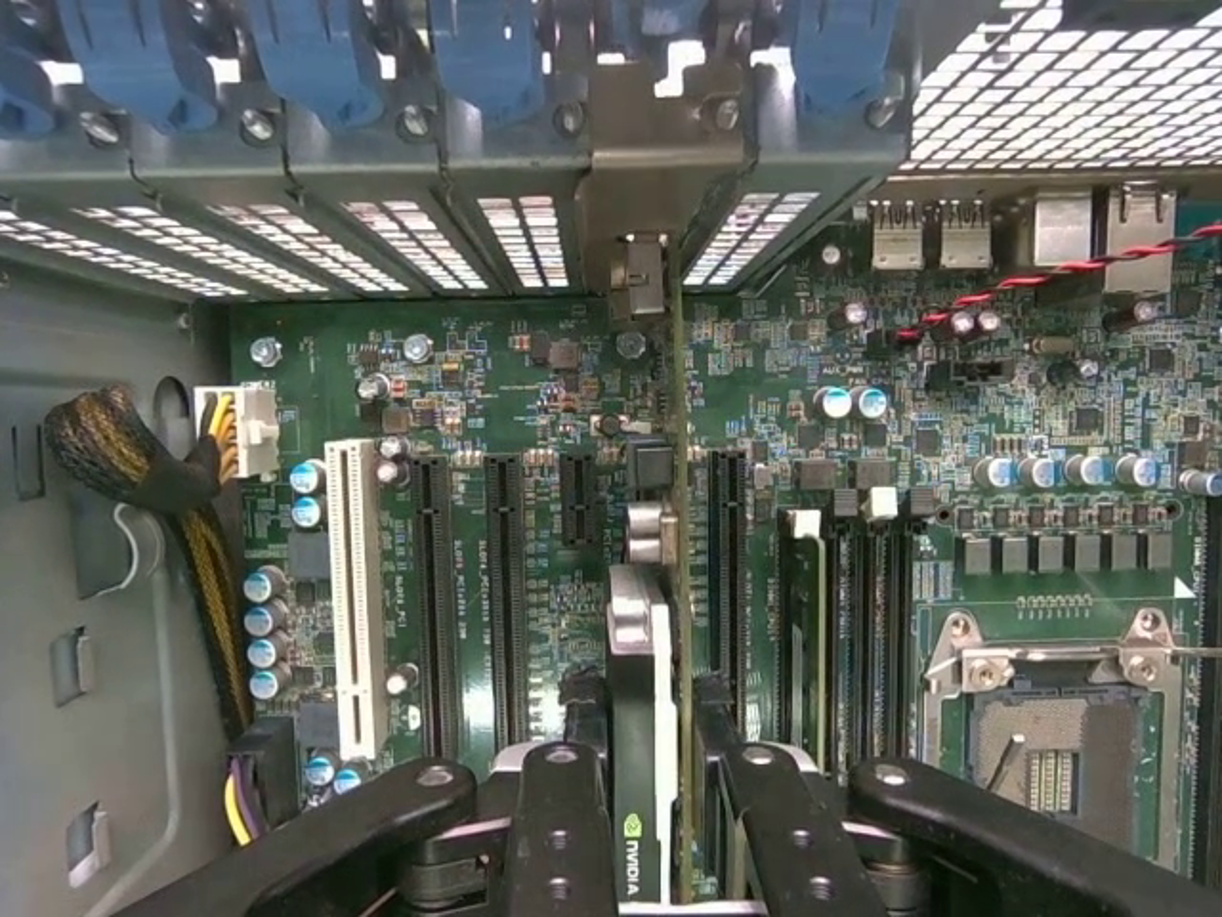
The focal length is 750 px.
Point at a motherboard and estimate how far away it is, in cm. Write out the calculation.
Location: (944, 530)
Opposite edges: (243, 497), (1207, 559)
Size in the image = sqrt((1207 - 243)**2 + (559 - 497)**2) = 966 px
Actual size ~ 27.5 cm
Distance = focal length * actual size / size in the image = 750 * 27.5 / 966 = 21.4 cm
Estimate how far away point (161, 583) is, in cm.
18.4
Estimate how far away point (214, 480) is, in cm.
16.5
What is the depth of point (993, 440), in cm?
21.1
